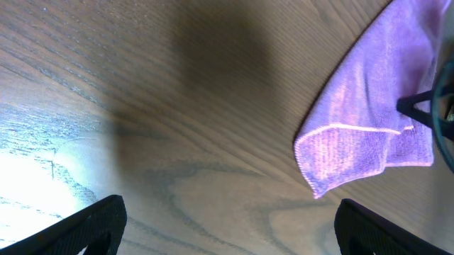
To line the gripper up with the purple cloth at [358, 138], it needs to move 16.0cm to the right.
Counting only the direction the gripper points, the purple cloth is ahead of the jaw tips by 17.8cm.
